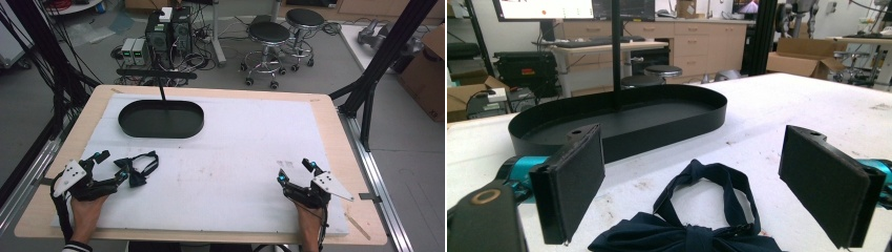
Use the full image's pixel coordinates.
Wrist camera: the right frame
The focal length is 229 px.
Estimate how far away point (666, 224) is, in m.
0.154
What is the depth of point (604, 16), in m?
1.767
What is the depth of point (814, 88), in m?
0.546
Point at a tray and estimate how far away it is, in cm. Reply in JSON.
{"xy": [620, 118], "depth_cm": 35.7}
